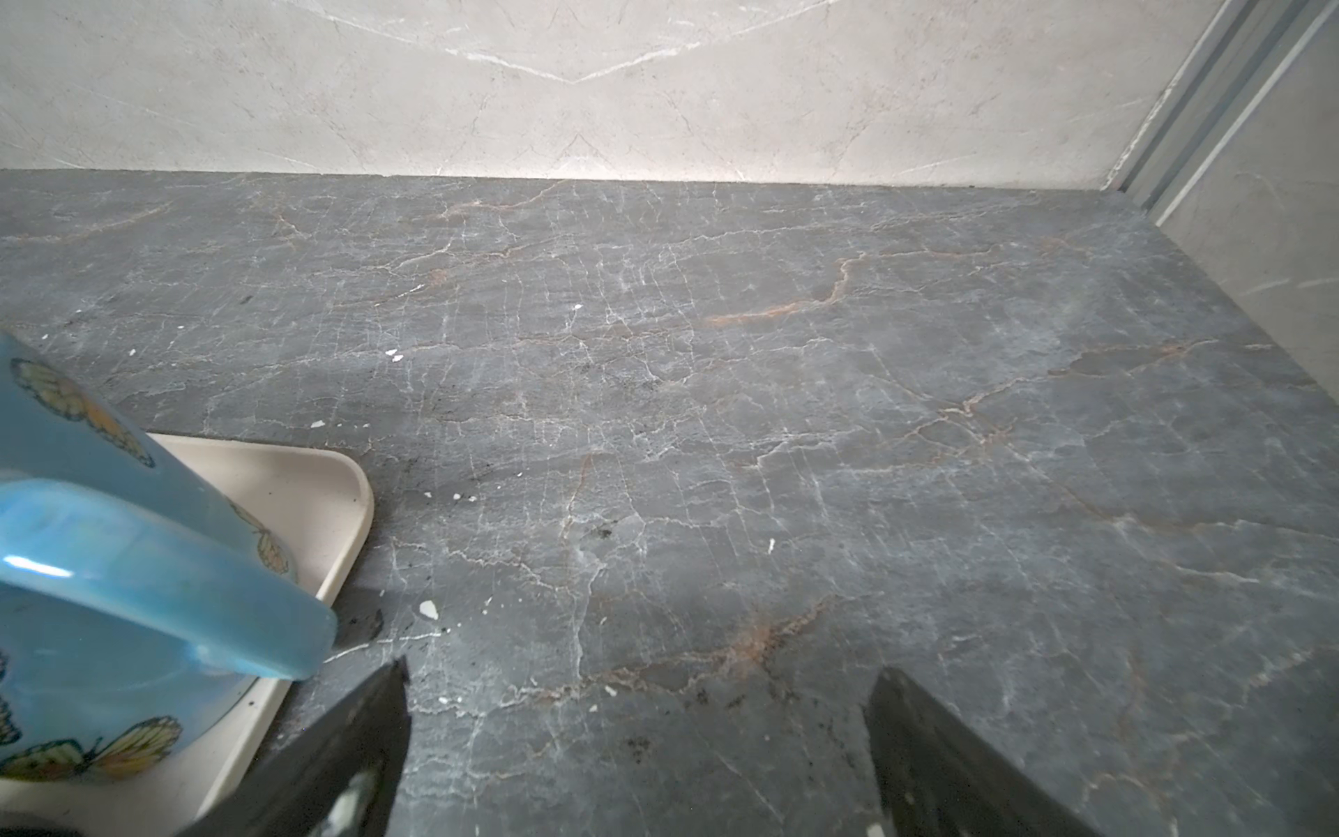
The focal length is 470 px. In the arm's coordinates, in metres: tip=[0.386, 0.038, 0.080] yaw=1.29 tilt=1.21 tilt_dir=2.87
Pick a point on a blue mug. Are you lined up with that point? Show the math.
Blue mug: at (110, 563)
Spot straight below the gripper: (654, 754)
Gap right in the picture ~ -0.106 m
Gap up in the picture ~ 0.015 m
Picture right, in the arm's axes = (cos(yaw), sin(yaw)) = (cos(1.29), sin(1.29)) = (0.277, 0.961)
Picture up, in the arm's axes = (-sin(yaw), cos(yaw)) = (-0.961, 0.277)
Move = gap right * picture right + gap up * picture up = -0.106 * (0.277, 0.961) + 0.015 * (-0.961, 0.277) = (-0.044, -0.098) m
New position = tip + move = (0.386, 0.038) + (-0.044, -0.098) = (0.342, -0.060) m
Length of the move = sqrt((-0.044)**2 + (-0.098)**2) = 0.107 m
Lined up (within 0.02 m)? 0.107 >= 0.02, so no
